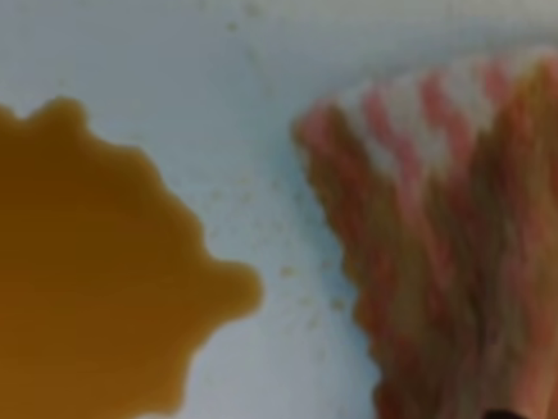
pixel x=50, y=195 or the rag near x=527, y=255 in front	the rag near x=527, y=255
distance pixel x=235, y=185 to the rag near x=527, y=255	8 cm
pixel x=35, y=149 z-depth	20 cm
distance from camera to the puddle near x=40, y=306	20 cm
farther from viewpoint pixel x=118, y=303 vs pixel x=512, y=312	pixel x=118, y=303
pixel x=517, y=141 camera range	16 cm
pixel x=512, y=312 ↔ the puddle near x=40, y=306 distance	11 cm
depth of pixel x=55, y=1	21 cm
